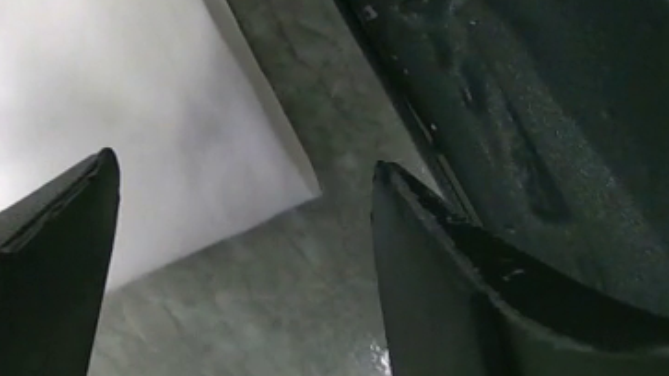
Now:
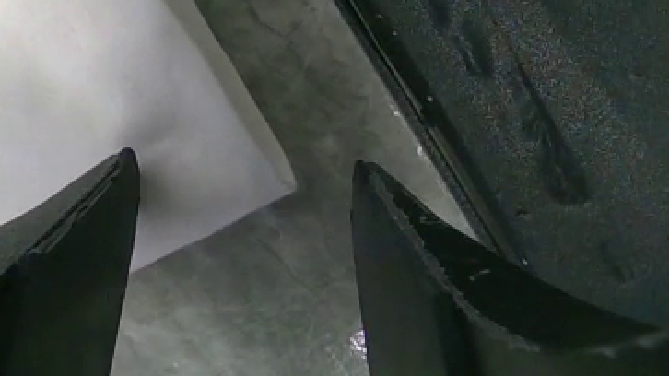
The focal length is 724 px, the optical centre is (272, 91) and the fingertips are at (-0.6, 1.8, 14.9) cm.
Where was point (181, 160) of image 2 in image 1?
[225, 165]
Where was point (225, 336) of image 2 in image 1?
[257, 321]
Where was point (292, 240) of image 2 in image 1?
[315, 241]
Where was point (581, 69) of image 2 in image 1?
[560, 107]
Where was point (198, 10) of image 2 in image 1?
[248, 45]
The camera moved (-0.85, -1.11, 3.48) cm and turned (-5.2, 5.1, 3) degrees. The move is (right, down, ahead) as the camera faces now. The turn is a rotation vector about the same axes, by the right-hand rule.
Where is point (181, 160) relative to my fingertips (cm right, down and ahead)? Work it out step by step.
Match in image 1: (225, 165)
Lens distortion: small
Without the rotation = (225, 165) rotated by (5.2, -5.1, -3) degrees = (162, 103)
Parallax in y = 103 - 160 = -57 px
Pixels from centre = 103 - 91 = 12 px
Depth = (focal length * move down - pixels from centre * move ahead) / parallax = (724 * (-1.11) - 12 * 3.48) / (-57) = (-803.64 - 41.76) / (-57) = -845.4 / (-57) = 14.8 cm
Right of the camera = (x - centre x) * depth / focal length = (181 - 272) * 14.8 / 724 = -1.9 cm
Down from the camera = (y - centre y) * depth / focal length = (160 - 91) * 14.8 / 724 = 1.4 cm
From the fingertips = (right, down, depth) - fingertips = (-1.9, 1.4, 14.8) - (-0.6, 1.8, 14.9) = (-1.3, -0.4, -0.1) cm
Between the fingers? yes
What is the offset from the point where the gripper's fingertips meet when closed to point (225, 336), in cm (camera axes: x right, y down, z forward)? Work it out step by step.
Match in image 1: (257, 321)
Lens distortion: small
Without the rotation = (257, 321) rotated by (5.2, -5.1, -3) degrees = (204, 254)
Parallax in y = 254 - 336 = -82 px
Pixels from centre = 254 - 91 = 163 px
Depth = (focal length * move down - pixels from centre * move ahead) / parallax = (724 * (-1.11) - 163 * 3.48) / (-82) = (-803.64 - 567.24) / (-82) = -1370.88 / (-82) = 16.7 cm
Right of the camera = (x - centre x) * depth / focal length = (225 - 272) * 16.7 / 724 = -1.1 cm
Down from the camera = (y - centre y) * depth / focal length = (336 - 91) * 16.7 / 724 = 5.7 cm
From the fingertips = (right, down, depth) - fingertips = (-1.1, 5.7, 16.7) - (-0.6, 1.8, 14.9) = (-0.5, 3.9, 1.8) cm
Between the fingers? no
